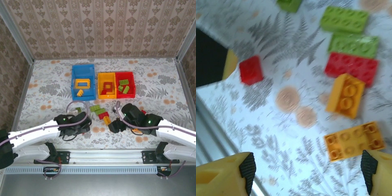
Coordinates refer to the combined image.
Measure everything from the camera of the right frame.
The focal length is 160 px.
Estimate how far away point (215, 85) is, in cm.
29.8
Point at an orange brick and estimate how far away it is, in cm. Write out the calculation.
Location: (354, 141)
Edges: (327, 149), (381, 134)
Apparent size = sqrt((381 - 327)**2 + (149 - 134)**2) = 56 px
Actual size ~ 6.3 cm
Distance = focal length * actual size / apparent size = 160 * 6.3 / 56 = 18.0 cm
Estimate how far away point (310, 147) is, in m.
0.21
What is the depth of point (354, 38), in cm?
22.0
